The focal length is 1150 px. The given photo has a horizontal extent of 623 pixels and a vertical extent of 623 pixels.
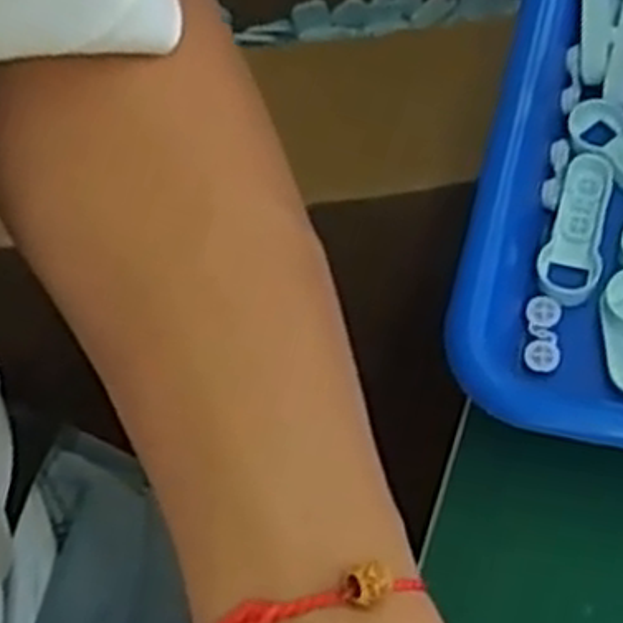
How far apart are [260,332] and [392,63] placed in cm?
46.8

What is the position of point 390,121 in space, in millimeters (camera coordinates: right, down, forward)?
(48, -113, 707)

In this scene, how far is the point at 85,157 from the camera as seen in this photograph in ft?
0.852

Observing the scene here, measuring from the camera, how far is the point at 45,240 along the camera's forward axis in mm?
274

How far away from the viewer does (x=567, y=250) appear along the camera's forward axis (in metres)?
0.354

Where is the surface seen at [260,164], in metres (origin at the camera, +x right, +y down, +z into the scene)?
(-0.011, -0.033, 0.270)

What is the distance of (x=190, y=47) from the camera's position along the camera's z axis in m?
0.269

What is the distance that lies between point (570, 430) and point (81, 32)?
6.18 inches

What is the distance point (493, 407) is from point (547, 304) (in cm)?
4.9

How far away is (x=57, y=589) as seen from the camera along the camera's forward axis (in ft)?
1.332

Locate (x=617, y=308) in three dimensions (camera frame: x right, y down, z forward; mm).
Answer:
(91, -1, 340)

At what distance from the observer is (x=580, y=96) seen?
1.232 ft

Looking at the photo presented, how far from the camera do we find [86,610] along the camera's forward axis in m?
0.401

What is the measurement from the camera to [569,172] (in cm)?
36.3

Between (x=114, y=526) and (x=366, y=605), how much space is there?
0.222 metres

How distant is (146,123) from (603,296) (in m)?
0.149

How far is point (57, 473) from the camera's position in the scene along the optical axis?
0.454m
